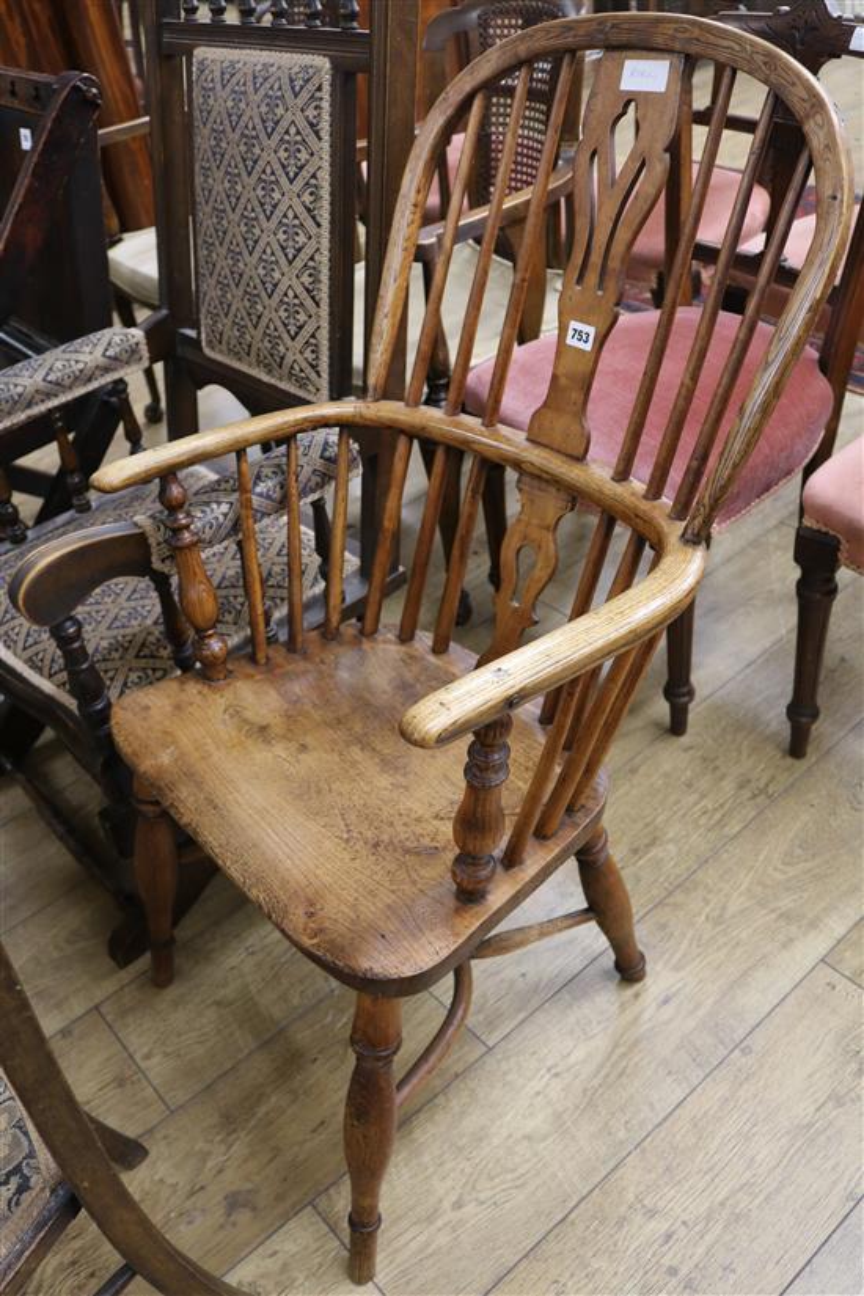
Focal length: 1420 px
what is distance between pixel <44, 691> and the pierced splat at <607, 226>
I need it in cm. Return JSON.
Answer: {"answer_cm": 80.5}
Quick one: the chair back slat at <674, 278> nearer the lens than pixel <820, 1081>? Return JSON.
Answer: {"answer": true}
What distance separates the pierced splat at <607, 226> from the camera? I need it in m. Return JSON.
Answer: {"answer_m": 1.436}
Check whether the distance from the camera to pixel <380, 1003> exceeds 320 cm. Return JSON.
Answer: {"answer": false}
